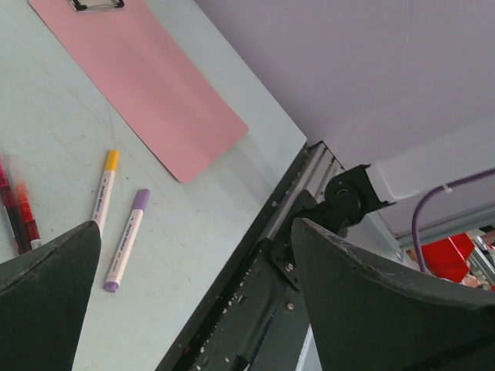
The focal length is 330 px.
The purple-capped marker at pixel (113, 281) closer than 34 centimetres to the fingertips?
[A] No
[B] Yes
B
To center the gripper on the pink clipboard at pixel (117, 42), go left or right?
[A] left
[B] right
A
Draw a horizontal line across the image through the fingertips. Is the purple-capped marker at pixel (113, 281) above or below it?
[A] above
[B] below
B
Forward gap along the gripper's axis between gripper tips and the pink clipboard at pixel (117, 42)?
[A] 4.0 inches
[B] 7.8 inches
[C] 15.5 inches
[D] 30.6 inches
C
